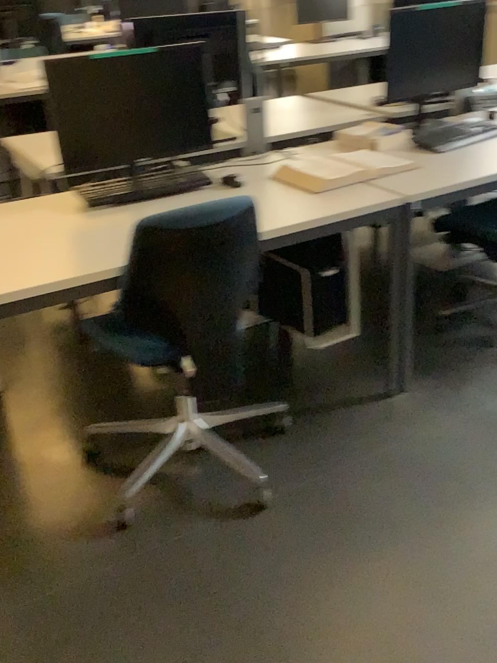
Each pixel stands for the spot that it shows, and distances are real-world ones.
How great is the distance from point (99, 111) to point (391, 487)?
4.86ft

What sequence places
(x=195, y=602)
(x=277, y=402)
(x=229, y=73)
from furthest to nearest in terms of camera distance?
1. (x=229, y=73)
2. (x=277, y=402)
3. (x=195, y=602)

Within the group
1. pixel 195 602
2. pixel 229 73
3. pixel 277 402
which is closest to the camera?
pixel 195 602

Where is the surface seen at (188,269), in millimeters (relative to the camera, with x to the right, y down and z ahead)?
(-154, -158, 2018)

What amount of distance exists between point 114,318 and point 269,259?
0.84 meters

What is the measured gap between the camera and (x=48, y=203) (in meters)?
2.60

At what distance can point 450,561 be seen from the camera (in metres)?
2.05

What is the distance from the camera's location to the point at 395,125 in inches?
137

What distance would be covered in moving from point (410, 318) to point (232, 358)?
1213 mm

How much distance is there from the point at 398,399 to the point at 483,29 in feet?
5.19

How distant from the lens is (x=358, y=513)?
223cm

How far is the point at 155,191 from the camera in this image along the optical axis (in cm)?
269

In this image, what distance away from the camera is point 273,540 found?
2.16 m

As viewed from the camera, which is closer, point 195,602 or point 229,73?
point 195,602

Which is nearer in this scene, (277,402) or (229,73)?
(277,402)

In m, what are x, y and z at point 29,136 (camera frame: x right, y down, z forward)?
(-0.77, -0.69, 2.76)

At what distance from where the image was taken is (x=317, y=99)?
12.9 ft

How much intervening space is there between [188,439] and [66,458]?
0.43m

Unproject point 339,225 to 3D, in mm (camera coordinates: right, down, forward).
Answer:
(271, -314, 2317)

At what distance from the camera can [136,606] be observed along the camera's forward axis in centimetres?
198

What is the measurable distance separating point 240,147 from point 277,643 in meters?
1.94

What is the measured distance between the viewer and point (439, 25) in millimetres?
3001
